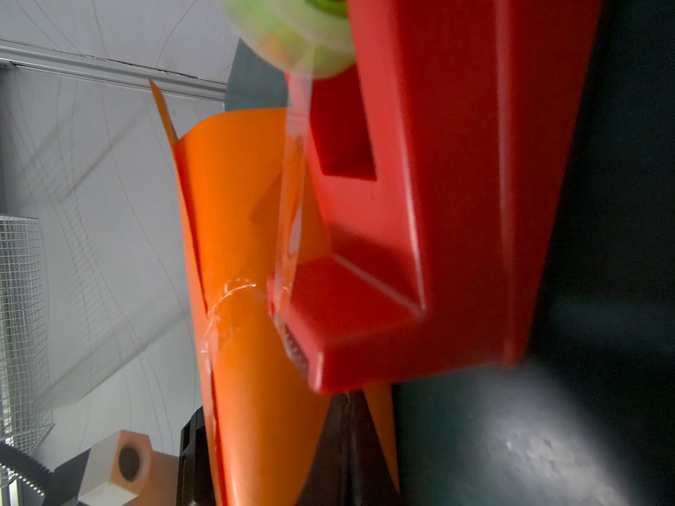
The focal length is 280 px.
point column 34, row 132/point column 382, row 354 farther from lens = point column 34, row 132
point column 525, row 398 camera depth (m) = 0.088
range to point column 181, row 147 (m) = 0.131
